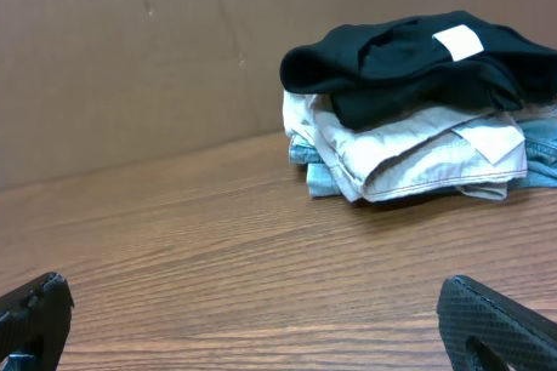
- the white label at (458, 38) lateral position vs fingertips: right 17.2 cm
- finger-to-black garment at (385, 69) gap: 29.1 cm
- Up/down (gripper camera) from the gripper's centerline to the white label at (458, 38): up
- axial distance tip to the white label at (458, 38): 27.3 cm
